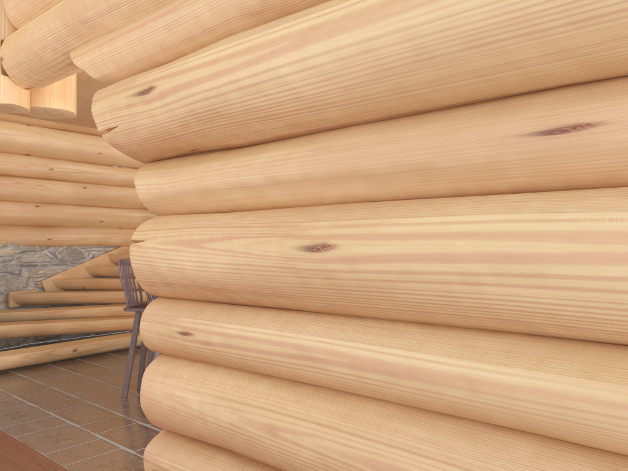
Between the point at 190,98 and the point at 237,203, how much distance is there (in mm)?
536

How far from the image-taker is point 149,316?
9.51 feet

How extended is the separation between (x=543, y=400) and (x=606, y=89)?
0.91m

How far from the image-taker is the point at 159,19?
2.87 meters

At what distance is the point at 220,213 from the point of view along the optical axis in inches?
104

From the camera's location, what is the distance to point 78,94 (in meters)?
5.73

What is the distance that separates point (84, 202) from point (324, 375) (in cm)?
743

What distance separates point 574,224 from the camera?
4.89 ft

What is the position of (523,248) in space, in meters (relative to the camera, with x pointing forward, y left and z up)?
(1.55, -0.60, -0.04)

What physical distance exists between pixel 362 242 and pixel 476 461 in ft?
2.59

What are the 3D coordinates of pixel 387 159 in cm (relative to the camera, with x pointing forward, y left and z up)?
(200, -27, 28)

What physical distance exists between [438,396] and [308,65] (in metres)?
1.28

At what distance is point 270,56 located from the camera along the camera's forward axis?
7.21 feet

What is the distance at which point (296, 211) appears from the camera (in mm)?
2294

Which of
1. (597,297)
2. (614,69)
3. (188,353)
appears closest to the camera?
(597,297)

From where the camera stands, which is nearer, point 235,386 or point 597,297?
point 597,297

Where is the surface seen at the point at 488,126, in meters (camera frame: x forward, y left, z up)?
(1.75, -0.56, 0.35)

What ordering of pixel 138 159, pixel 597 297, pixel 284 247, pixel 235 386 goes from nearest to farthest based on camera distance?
pixel 597 297 < pixel 284 247 < pixel 235 386 < pixel 138 159

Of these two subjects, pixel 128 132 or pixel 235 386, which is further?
pixel 128 132

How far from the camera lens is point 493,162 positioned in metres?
1.74

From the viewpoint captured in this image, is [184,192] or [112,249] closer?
[184,192]

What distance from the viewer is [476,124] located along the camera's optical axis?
1787mm

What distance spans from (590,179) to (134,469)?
3.24 metres
